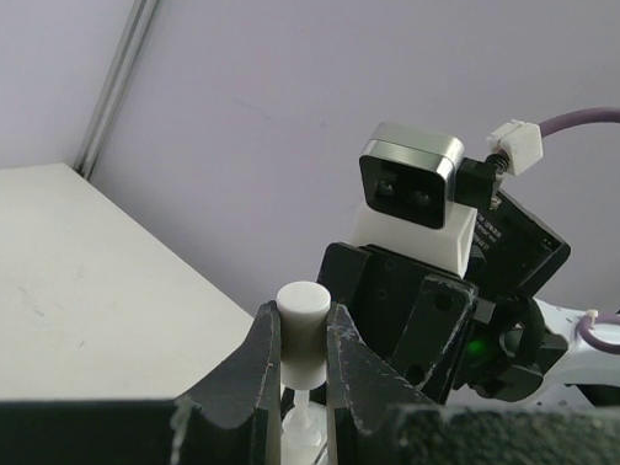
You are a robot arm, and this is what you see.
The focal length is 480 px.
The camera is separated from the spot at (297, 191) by 0.82 m.
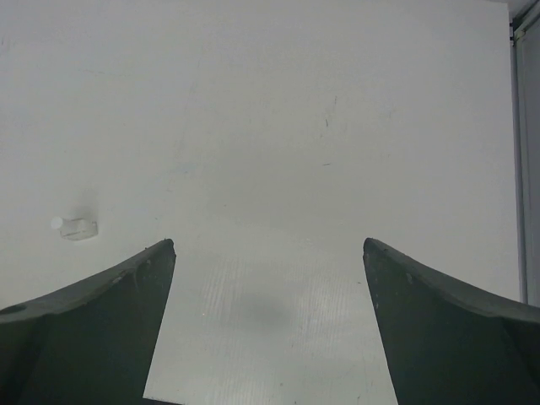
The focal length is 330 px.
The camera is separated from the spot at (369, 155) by 0.49 m.
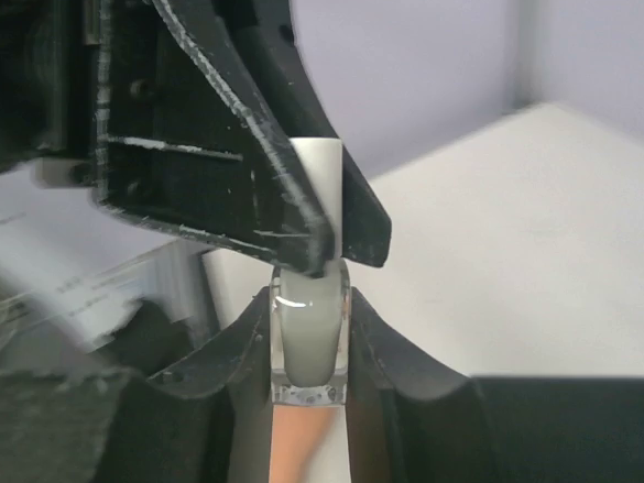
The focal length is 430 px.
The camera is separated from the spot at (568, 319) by 0.51 m.
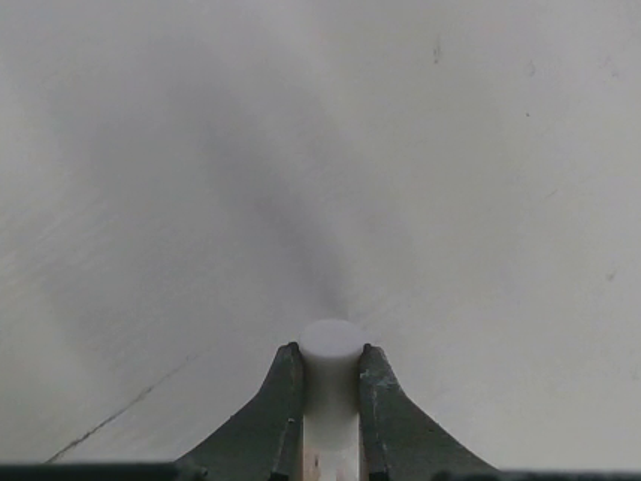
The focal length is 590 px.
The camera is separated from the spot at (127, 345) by 0.17 m.
